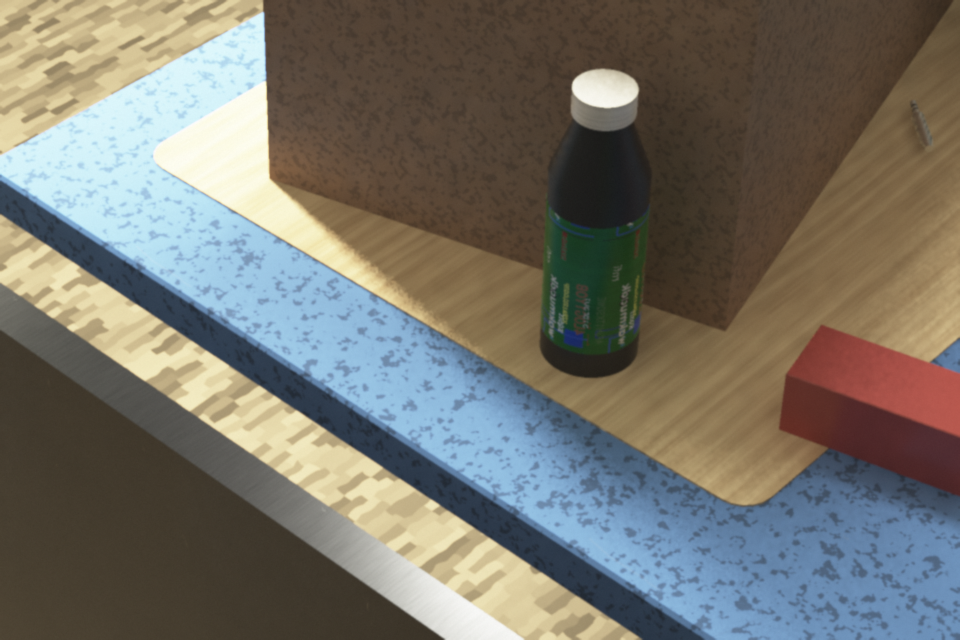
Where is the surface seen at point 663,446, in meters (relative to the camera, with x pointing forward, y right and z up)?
(1.265, 0.086, -0.059)

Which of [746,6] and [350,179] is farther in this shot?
[350,179]

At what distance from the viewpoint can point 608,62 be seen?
126.6 centimetres

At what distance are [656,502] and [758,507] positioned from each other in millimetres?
47

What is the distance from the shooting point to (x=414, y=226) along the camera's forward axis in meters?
1.388

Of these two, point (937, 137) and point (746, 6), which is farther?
point (937, 137)

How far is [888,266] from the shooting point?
1.373 metres

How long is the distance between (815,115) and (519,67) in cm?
16.4

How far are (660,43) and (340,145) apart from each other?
0.208 metres

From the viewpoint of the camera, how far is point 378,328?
1328 mm

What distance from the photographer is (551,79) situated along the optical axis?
1.289 m

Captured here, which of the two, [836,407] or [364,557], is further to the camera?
[836,407]

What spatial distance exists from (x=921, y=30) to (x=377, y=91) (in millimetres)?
345

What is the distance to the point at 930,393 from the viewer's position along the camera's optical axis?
1244 millimetres

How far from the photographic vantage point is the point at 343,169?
4.553 ft

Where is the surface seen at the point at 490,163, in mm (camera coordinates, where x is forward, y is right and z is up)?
(1338, 5, 78)

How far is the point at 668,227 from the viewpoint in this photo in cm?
130.8
